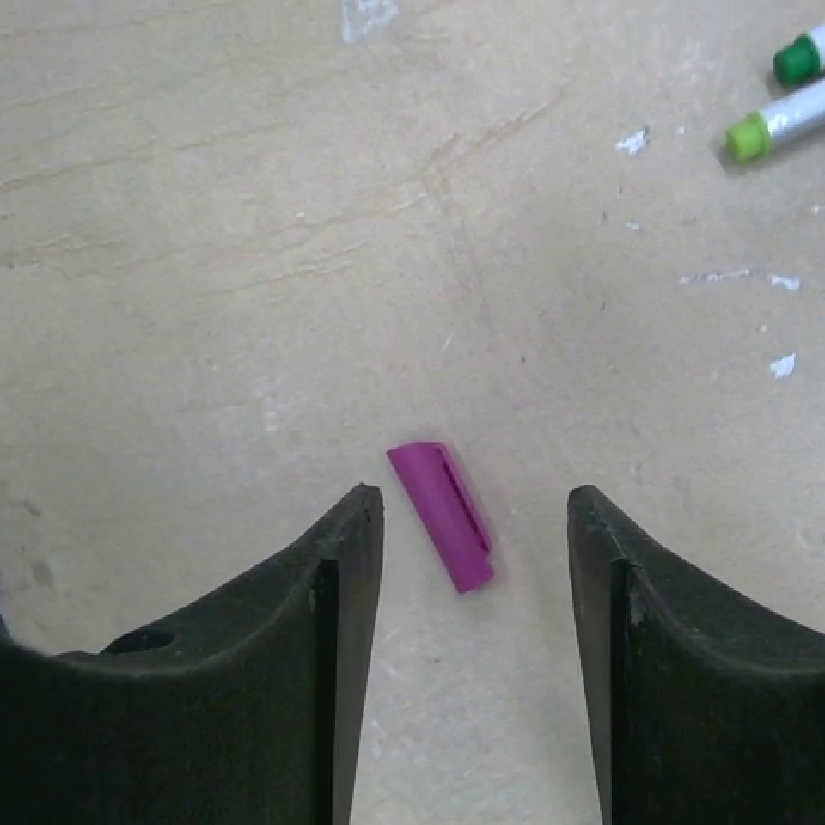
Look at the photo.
Query: How wide should I open the fingers to get around the magenta cap? A rough figure will do.
Result: 14 millimeters
Query: need distance the pen @ (x=818, y=110) to the magenta cap @ (x=423, y=464)
A rough figure will do.
Result: 133 millimeters
Query: Please report the distance between the lens and the magenta cap. A rough figure will do.
Result: 193 millimeters
